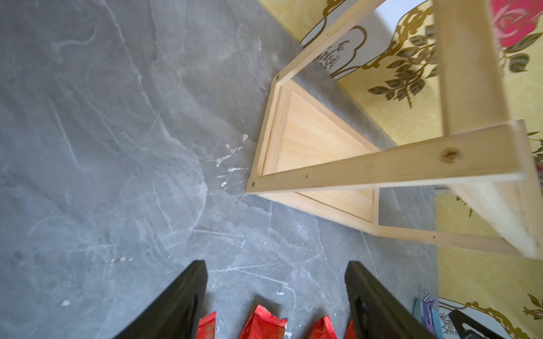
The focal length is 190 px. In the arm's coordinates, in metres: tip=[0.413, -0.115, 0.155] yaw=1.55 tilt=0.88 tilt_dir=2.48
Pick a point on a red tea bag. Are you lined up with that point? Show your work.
Red tea bag: pixel (206, 324)
Going straight down, the gripper lands at: (195, 235)
Offset right in the picture ≈ 0.013 m
Offset up in the picture ≈ -0.081 m
Picture right, in the arm's axes = (cos(yaw), sin(yaw)) = (cos(1.55), sin(1.55)) = (0.021, 1.000)
Picture up, in the arm's axes = (-sin(yaw), cos(yaw)) = (-1.000, 0.021)
Move = offset right × picture right + offset up × picture up = 0.013 × (0.021, 1.000) + (-0.081) × (-1.000, 0.021) = (0.081, 0.011) m
New position = tip + move = (0.413, -0.115) + (0.081, 0.011) = (0.494, -0.104) m
Length of the move = √(0.081² + 0.011²) = 0.082 m
Lined up (within 0.02 m)? 0.082 ≥ 0.02, so no
